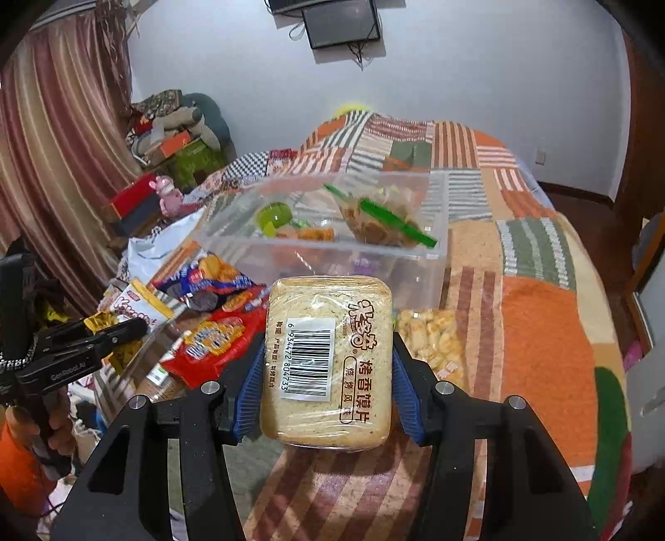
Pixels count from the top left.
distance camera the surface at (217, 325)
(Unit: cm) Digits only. 17.9
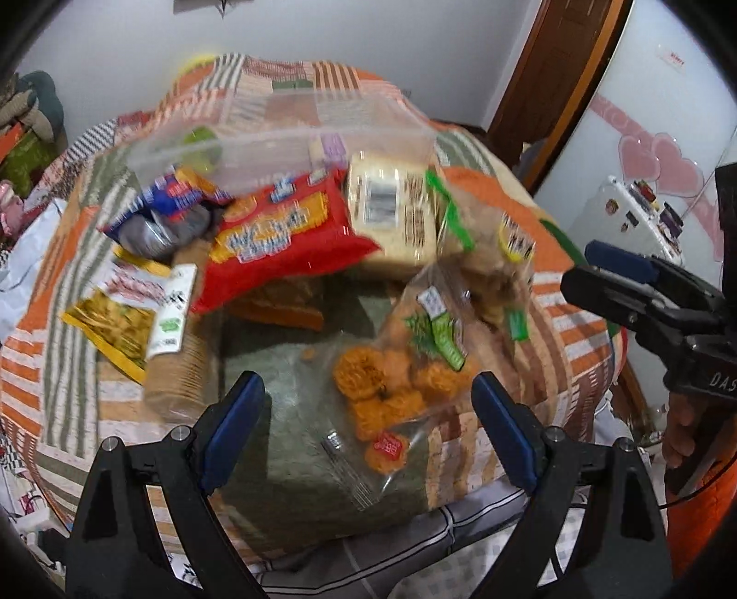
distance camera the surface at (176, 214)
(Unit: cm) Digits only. 14.1
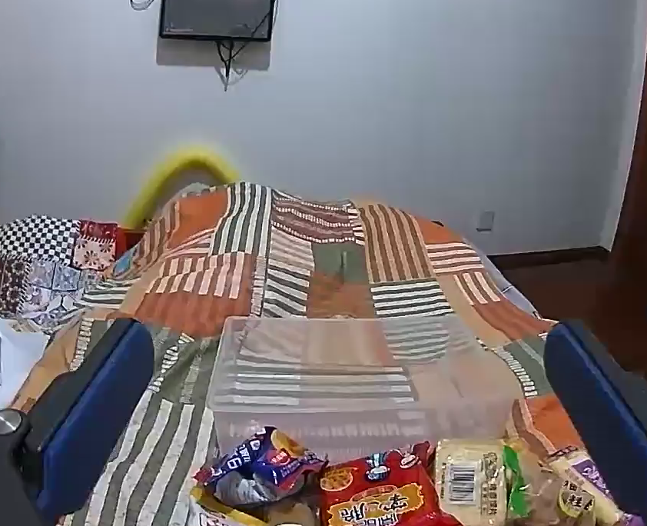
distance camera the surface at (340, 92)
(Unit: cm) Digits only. 169.9
